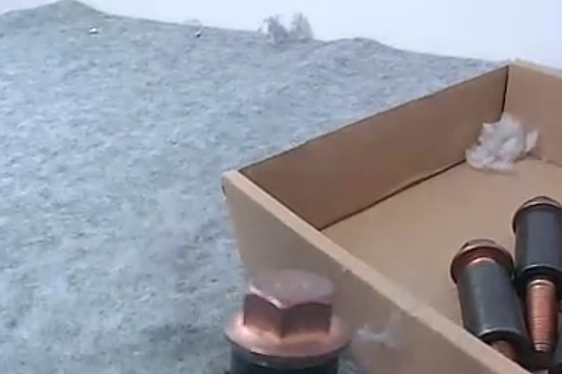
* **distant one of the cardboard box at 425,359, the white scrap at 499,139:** white scrap
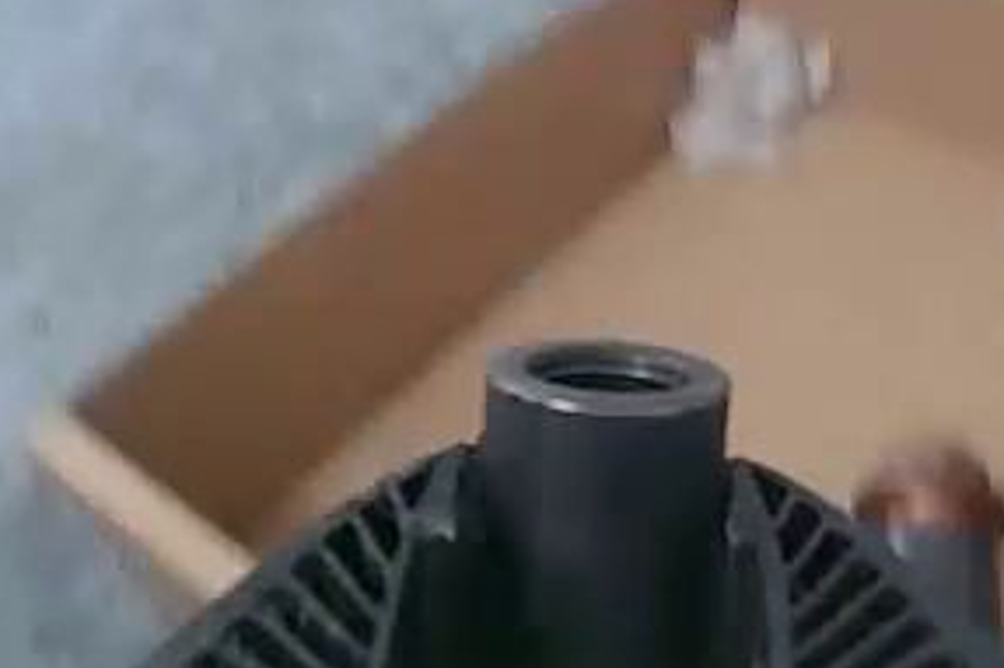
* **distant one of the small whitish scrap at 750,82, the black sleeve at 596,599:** small whitish scrap
